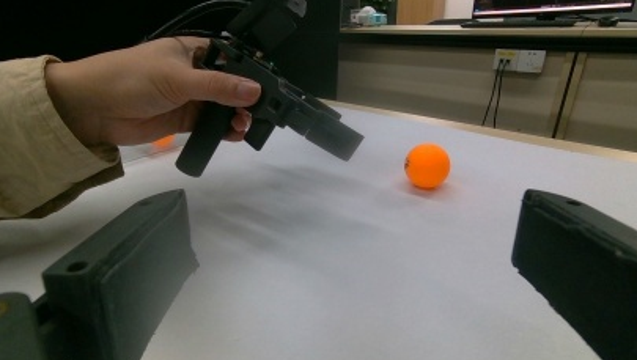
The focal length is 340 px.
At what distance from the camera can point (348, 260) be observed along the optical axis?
0.225 m

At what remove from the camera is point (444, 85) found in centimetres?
157.4

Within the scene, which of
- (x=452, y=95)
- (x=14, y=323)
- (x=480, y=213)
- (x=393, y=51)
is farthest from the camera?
(x=393, y=51)

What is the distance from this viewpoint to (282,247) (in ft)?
0.787

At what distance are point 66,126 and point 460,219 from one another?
28.9 cm

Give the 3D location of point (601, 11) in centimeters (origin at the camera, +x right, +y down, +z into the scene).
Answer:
(111.8, -66.5, 133.3)

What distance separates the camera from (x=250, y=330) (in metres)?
0.178

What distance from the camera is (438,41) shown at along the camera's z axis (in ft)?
5.006

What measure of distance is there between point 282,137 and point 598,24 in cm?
140.1

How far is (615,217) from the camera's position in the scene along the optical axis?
257 mm

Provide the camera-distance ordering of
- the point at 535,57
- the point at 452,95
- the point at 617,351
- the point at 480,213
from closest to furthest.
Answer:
the point at 617,351, the point at 480,213, the point at 535,57, the point at 452,95

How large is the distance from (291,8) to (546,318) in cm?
25.0

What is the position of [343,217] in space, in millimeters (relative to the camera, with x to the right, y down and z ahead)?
(20, 30, 272)

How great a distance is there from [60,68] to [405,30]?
1552 mm

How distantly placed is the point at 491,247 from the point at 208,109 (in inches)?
9.15

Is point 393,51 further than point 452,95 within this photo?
Yes

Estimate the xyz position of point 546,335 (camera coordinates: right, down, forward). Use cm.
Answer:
(11.3, 7.7, 16.7)

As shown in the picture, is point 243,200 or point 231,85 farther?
point 243,200

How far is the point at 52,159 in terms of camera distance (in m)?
0.218

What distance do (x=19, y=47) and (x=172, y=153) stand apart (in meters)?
0.363

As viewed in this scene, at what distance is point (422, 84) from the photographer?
5.394ft

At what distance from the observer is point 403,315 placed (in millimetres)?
183

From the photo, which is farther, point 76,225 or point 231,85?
point 76,225
